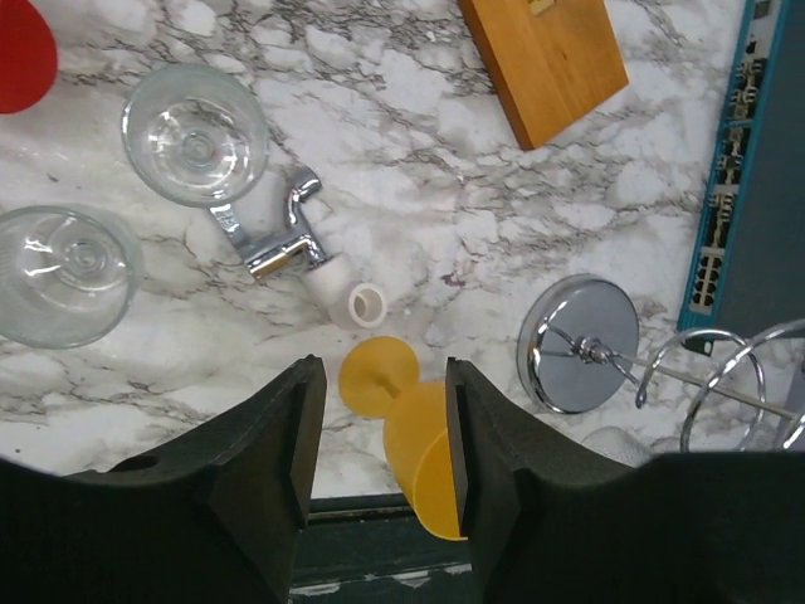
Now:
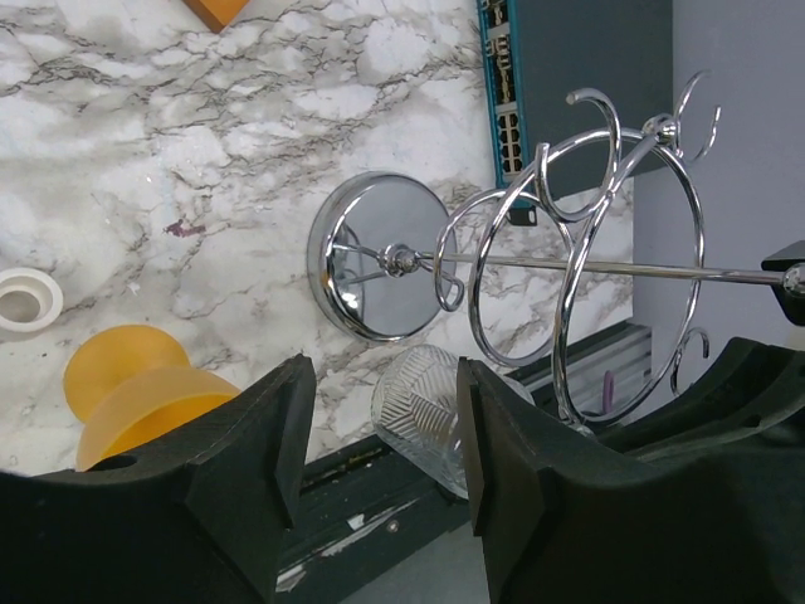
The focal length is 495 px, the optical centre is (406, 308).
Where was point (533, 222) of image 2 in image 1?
[707, 353]
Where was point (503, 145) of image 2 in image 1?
[699, 280]
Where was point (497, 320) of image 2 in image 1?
[644, 425]
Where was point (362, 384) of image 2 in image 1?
hidden
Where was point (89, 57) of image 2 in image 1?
[442, 151]
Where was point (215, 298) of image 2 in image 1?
[452, 337]
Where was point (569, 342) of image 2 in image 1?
hidden
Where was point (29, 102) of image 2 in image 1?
[399, 172]
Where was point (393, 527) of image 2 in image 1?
hidden
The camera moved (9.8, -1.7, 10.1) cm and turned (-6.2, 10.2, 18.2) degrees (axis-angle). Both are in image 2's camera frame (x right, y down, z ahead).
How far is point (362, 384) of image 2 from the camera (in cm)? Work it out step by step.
In image 1: hidden, so can't triangulate
Depth by eye ≈ 44.6 cm
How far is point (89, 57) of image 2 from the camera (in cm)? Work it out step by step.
In image 1: (442, 151)
Lens distortion: small
Corrected for the turn = (442, 151) rotated by (6.2, -10.2, -18.2) degrees = (292, 99)
Shift in x = 292 - 89 = 203 px
Pixels from centre = 292 - 406 = -114 px
Depth = (focal length * move right - pixels from centre * move ahead) / shift = (495 * 9.8 - (-114) * 10.1) / 203 = (4851 - (-1151.4)) / 203 = 6002.4 / 203 = 29.6 cm
